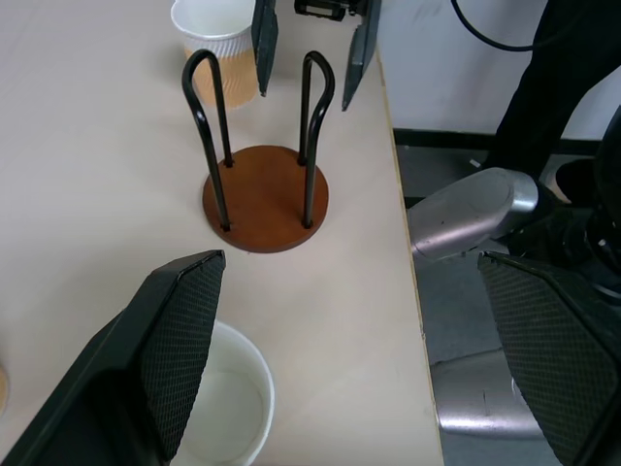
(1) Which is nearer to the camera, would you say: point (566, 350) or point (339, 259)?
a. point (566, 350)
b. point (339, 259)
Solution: a
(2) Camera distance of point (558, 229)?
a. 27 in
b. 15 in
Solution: b
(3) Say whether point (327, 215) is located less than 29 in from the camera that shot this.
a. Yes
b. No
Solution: a
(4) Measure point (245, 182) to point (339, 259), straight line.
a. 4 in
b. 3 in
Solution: a
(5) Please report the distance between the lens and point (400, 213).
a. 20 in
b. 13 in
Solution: b
